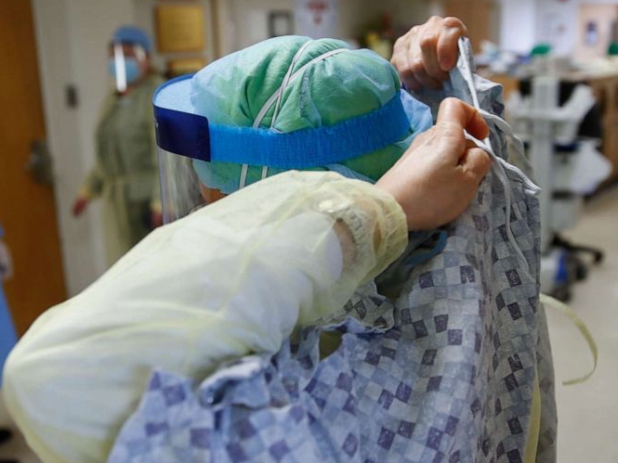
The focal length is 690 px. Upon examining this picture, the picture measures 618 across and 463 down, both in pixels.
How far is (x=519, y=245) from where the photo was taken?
78 centimetres

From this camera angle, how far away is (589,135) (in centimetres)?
368

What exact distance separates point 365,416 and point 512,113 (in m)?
3.10

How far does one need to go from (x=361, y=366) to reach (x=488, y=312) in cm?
15

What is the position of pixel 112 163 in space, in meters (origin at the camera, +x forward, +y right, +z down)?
(2.68, -0.77, -0.26)

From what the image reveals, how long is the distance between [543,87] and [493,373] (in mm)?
2832

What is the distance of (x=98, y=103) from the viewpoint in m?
2.97

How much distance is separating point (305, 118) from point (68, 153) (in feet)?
8.27

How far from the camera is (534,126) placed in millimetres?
3303

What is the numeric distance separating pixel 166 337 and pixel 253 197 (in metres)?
0.14

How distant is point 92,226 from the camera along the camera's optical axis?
3.06m

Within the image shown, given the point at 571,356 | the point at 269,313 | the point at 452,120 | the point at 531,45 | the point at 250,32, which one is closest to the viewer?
the point at 269,313

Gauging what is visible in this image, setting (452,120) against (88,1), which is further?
(88,1)

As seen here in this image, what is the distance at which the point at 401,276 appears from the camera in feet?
2.25

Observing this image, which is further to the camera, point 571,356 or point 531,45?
point 531,45

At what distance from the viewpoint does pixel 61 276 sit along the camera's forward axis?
3114mm

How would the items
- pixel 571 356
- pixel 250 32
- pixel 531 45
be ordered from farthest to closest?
pixel 531 45 > pixel 250 32 > pixel 571 356

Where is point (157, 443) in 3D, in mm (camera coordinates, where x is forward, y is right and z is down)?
(489, -108, 151)

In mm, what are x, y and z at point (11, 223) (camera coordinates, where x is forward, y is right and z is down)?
(2868, -1249, -35)

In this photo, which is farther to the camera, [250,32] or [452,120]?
[250,32]

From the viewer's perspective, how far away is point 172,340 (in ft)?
1.64

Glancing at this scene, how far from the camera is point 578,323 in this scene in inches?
33.3

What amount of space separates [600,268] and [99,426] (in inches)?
148
